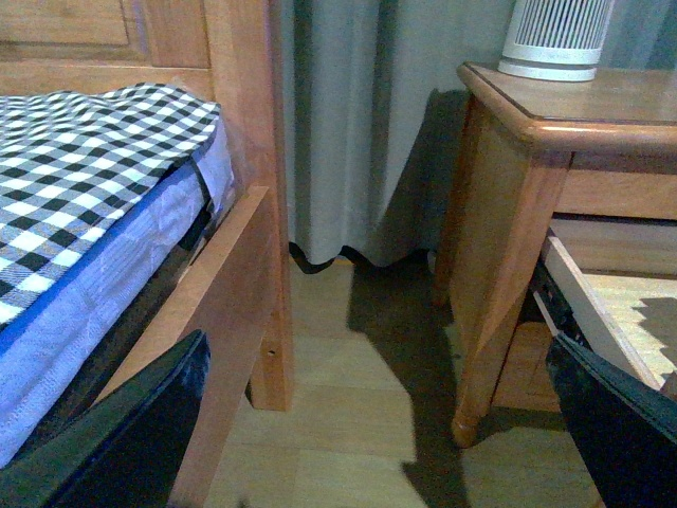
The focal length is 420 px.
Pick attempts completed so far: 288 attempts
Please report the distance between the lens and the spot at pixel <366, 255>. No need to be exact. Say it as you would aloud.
one hundred one centimetres
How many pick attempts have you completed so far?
I have completed 288 pick attempts so far.
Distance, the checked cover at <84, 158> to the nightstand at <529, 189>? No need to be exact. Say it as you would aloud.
thirty-seven centimetres
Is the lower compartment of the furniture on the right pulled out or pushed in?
Pulled out
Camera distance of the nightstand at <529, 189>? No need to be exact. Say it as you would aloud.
forty centimetres
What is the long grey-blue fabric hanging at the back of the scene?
A curtain
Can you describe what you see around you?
I see a bedroom corner with a wooden bed frame on the left and a piece of wooden furniture on the right that has something white and ribbed on top. A grey-blue curtain hangs behind them over a wood-plank floor. Two dark gripper fingers reach in from the lower edges of the view.
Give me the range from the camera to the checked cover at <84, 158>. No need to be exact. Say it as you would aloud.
twenty-seven centimetres
